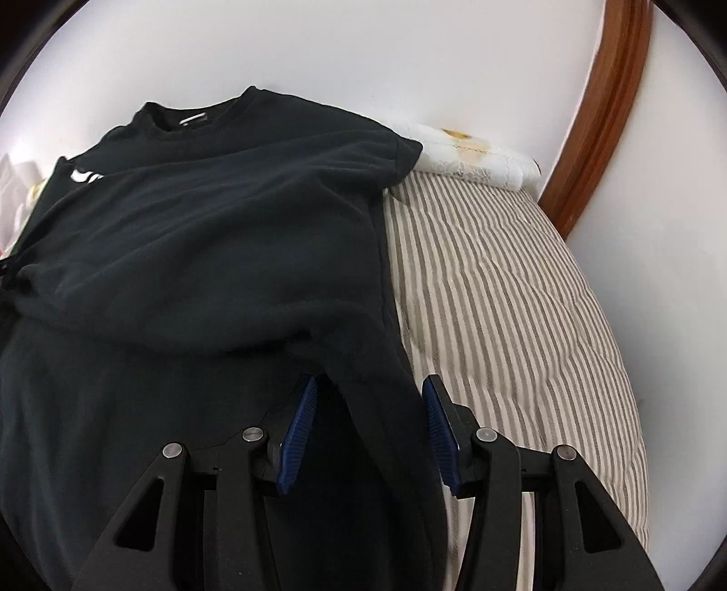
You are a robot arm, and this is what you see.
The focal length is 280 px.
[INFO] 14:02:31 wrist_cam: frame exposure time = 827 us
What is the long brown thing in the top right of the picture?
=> It is a strip of brown trim that looks like wood, running along the white wall.
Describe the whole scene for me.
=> A dark long garment lies partly folded over on a beige and grey striped surface, with a white patterned roll behind it. White walls and a strip of brown trim are in the background. Two black gripper fingers with blue pads reach in from the bottom.
depth of the sweatshirt near 205,237
=> Looking through the camera, the sweatshirt near 205,237 is about 14cm away.
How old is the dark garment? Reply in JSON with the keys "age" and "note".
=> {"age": null, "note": "The photo can't show how old the garment is."}
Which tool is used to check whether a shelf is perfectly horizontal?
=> A spirit level
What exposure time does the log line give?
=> The log line gives an exposure time of 827 us.
